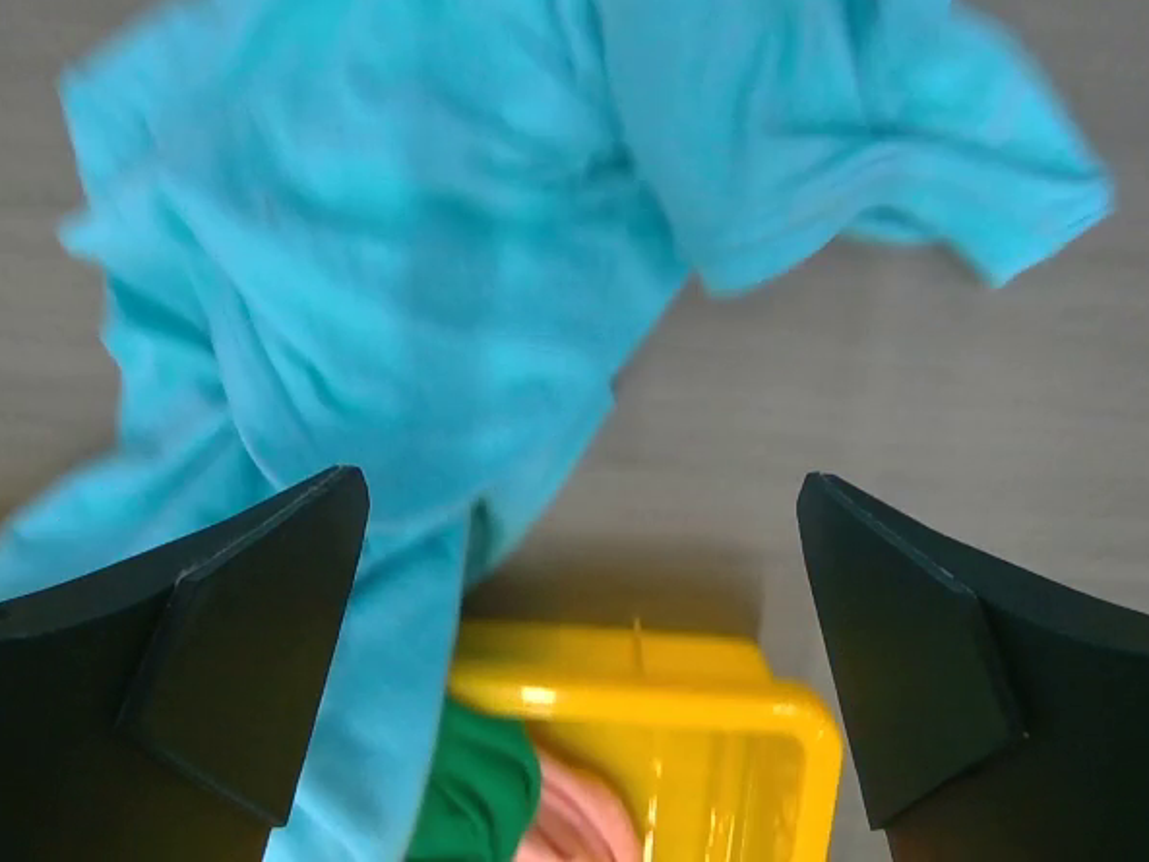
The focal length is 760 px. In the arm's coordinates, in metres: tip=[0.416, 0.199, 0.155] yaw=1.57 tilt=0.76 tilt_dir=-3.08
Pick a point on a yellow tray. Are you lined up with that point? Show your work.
Yellow tray: pixel (723, 754)
Spot straight below the gripper: (601, 410)
Gap right in the image ≈ 0.048 m
Gap up in the image ≈ -0.138 m
Image right, in the arm's axes = (cos(yaw), sin(yaw)) = (cos(1.57), sin(1.57)) = (0.001, 1.000)
Image up, in the arm's axes = (-sin(yaw), cos(yaw)) = (-1.000, 0.001)
Move = gap right × image right + gap up × image up = 0.048 × (0.001, 1.000) + (-0.138) × (-1.000, 0.001) = (0.138, 0.048) m
Target = tip + move = (0.416, 0.199) + (0.138, 0.048) = (0.554, 0.247) m
Length of the move = √(0.138² + 0.048²) = 0.146 m
Lined up (within 0.02 m)? 0.146 ≥ 0.02, so no
